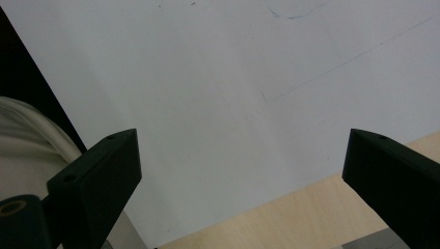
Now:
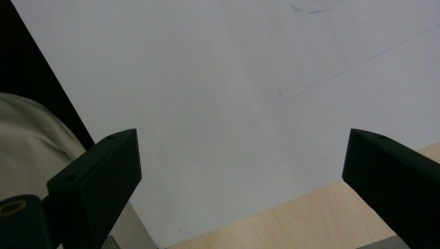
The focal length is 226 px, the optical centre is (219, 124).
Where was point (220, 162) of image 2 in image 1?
[207, 162]
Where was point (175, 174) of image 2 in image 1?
[164, 175]
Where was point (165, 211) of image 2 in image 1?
[155, 211]
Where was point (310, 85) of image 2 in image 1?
[292, 87]
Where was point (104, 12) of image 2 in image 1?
[93, 19]
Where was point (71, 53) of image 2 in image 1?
[61, 58]
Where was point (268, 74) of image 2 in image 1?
[251, 76]
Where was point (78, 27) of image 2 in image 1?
[68, 33]
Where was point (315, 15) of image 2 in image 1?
[295, 20]
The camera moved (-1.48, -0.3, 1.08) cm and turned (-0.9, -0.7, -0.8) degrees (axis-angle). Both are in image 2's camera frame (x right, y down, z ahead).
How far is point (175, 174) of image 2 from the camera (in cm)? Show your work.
Same point in image 1: (164, 175)
Lens distortion: small
Corrected for the turn = (164, 175) rotated by (0.9, 0.7, 0.8) degrees = (166, 170)
Disparity in x = 166 − 175 = -9 px, too small to triangulate
Depth ≈ 31.5 cm
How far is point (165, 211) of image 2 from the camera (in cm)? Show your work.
Same point in image 1: (155, 211)
Lens distortion: small
Corrected for the turn = (155, 211) rotated by (0.9, 0.7, 0.8) degrees = (157, 206)
Disparity in x = 157 − 165 = -8 px, too small to triangulate
Depth ≈ 32.5 cm
